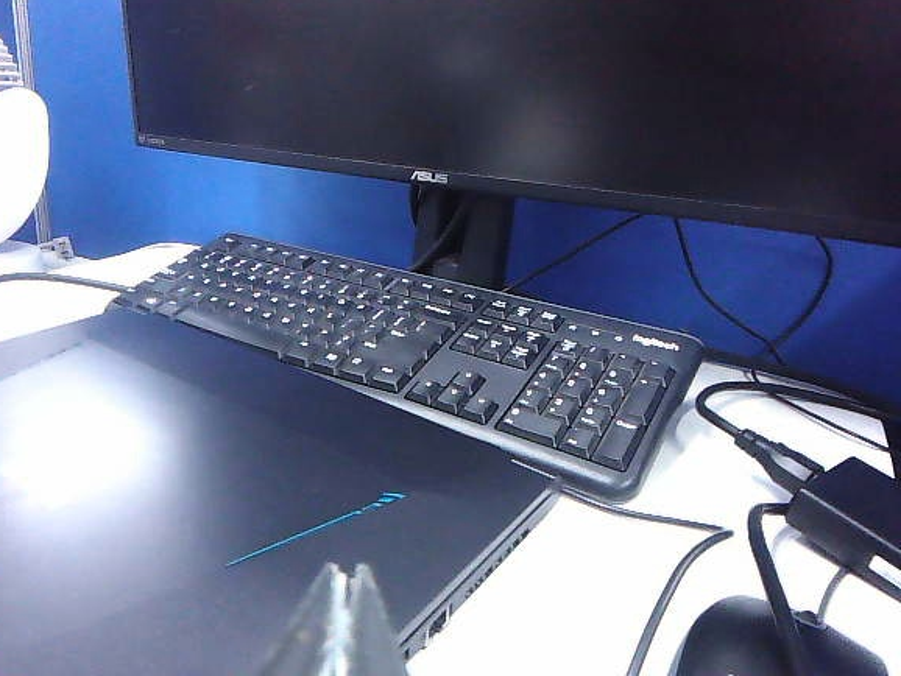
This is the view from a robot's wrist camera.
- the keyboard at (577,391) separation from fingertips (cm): 35.2
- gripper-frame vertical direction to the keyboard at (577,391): down
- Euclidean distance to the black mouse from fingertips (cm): 20.2
